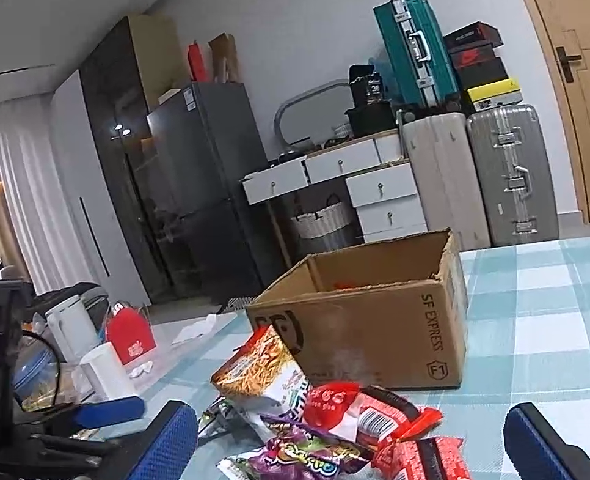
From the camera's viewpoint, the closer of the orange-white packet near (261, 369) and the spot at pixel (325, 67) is the orange-white packet near (261, 369).
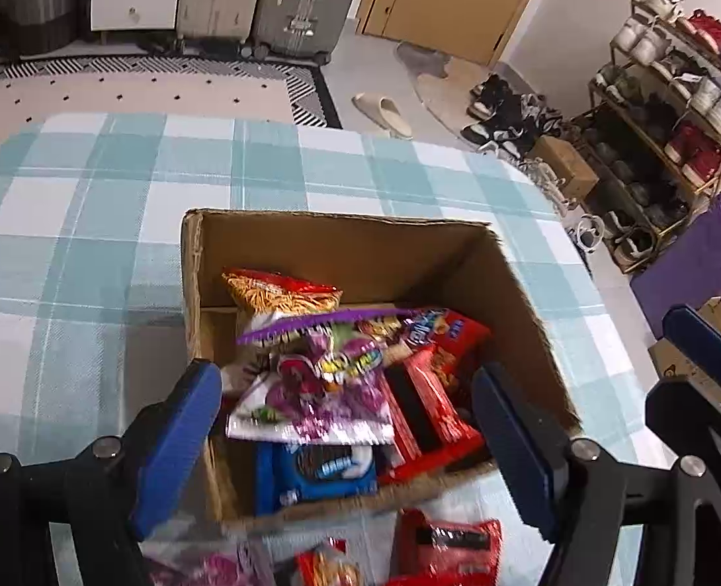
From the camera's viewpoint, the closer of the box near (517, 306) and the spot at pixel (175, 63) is the box near (517, 306).
